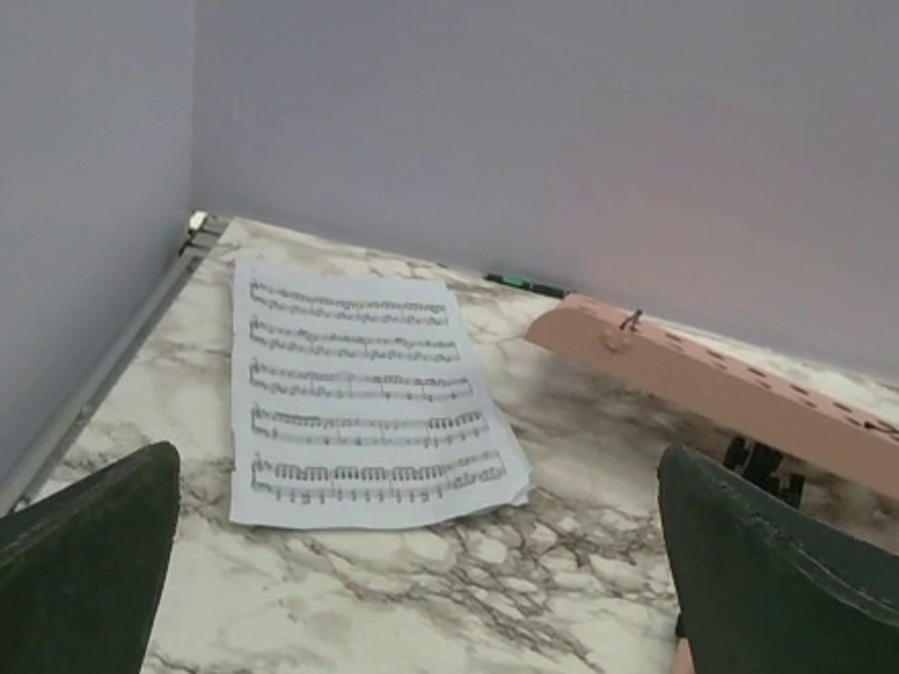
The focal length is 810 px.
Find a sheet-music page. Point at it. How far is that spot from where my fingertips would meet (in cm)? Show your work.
Where the fingertips would meet: pixel (418, 464), depth ≈ 14.9 cm
Sheet-music page: pixel (369, 425), depth ≈ 61.5 cm
Forward = object depth − fingertip depth = 61.5 − 14.9 = 46.6 cm
Right of the fingertips ≈ -5.9 cm
Down from the fingertips ≈ 2.9 cm
Straight-line distance = √(forward² + right² + down²) = √(46.6² + (-5.9)² + 2.9²) = 47.1 cm
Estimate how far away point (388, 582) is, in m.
0.509
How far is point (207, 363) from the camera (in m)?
0.629
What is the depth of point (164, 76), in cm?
66.5
